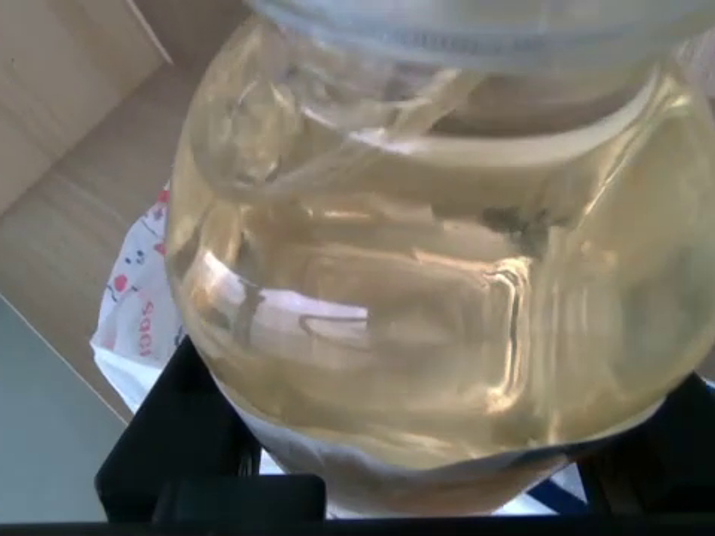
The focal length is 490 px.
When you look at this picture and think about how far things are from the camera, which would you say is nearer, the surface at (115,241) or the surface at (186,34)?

the surface at (115,241)

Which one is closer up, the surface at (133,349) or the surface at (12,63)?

the surface at (133,349)

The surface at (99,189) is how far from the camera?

0.550 meters

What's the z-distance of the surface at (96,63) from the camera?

0.540 meters

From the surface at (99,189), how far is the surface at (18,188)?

0.084 meters

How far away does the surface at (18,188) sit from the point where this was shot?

0.537 meters

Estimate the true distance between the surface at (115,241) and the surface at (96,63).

0.213 meters

